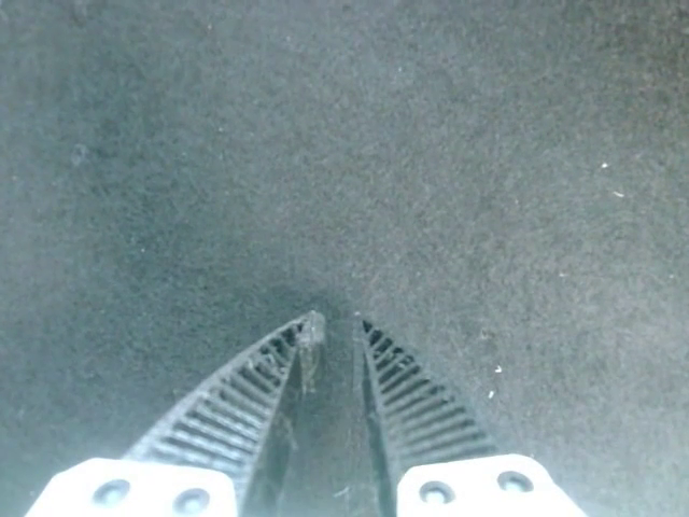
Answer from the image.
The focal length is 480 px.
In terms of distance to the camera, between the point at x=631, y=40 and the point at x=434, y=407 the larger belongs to the point at x=631, y=40.
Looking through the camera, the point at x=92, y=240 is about 5.9 inches away.
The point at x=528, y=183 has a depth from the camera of 6.0 inches.
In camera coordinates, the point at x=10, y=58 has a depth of 6.3 inches.
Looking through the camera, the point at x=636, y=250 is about 5.8 inches away.
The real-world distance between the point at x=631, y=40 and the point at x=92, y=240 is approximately 7.0 inches.
